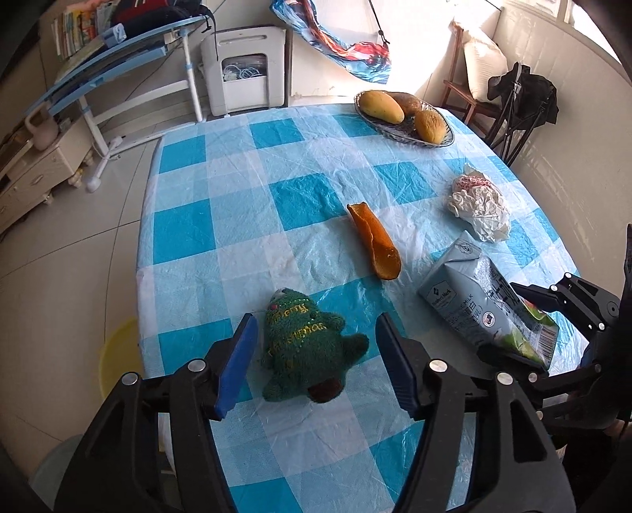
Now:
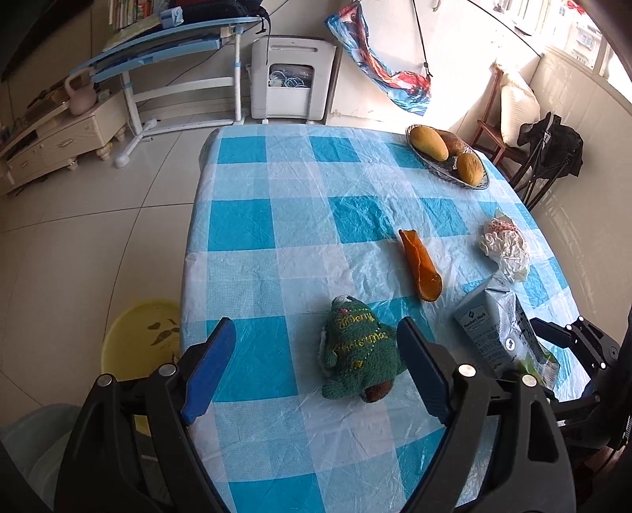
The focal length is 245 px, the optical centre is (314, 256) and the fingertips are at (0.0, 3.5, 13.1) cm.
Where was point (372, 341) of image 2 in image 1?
[302, 336]
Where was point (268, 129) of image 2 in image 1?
[207, 126]
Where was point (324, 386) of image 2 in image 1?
[264, 389]
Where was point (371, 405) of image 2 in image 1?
[327, 404]
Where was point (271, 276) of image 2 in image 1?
[213, 279]
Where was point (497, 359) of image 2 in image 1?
[477, 336]
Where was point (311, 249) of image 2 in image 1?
[252, 243]
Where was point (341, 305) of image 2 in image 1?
[275, 300]
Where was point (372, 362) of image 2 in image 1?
[302, 360]
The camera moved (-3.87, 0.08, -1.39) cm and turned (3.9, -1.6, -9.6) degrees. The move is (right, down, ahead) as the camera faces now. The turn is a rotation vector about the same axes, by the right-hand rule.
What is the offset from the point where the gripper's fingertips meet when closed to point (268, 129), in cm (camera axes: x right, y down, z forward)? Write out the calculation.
Same point in image 1: (207, 126)
Lens distortion: too large to triangulate
Estimated depth ≈ 28.7 cm
Right of the camera ≈ -6.1 cm
Down from the camera ≈ -16.7 cm
From the fingertips = (right, down, depth) - fingertips = (-6.1, -16.7, 28.7) - (0.0, 3.5, 13.1) = (-6.1, -20.2, 15.6) cm
Between the fingers? no
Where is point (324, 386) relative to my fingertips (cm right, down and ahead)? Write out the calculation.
Same point in image 1: (264, 389)
Lens distortion: too large to triangulate
Estimated depth ≈ 12.7 cm
Right of the camera ≈ 0.6 cm
Down from the camera ≈ 7.6 cm
From the fingertips = (right, down, depth) - fingertips = (0.6, 7.6, 12.7) - (0.0, 3.5, 13.1) = (0.6, 4.1, -0.4) cm
Between the fingers? no
